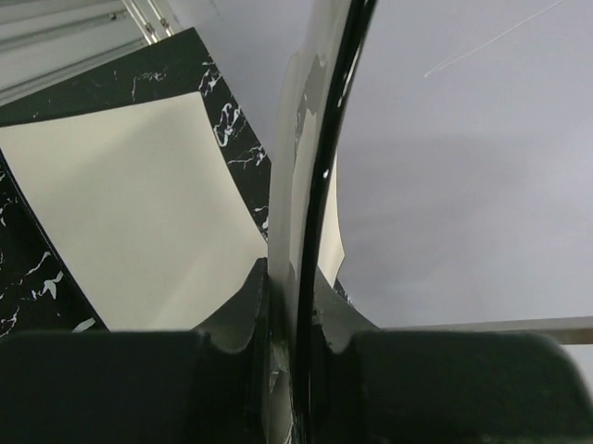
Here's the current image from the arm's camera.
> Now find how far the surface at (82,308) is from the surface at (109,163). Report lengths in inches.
The distance is about 4.3 inches.
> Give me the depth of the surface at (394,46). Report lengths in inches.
Roughly 15.5 inches.
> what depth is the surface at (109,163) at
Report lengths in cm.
About 27.1 centimeters.
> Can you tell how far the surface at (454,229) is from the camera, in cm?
Looks like 51.6 centimeters.
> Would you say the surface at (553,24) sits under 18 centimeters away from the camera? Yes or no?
No.
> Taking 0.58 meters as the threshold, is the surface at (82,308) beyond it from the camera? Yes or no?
No.
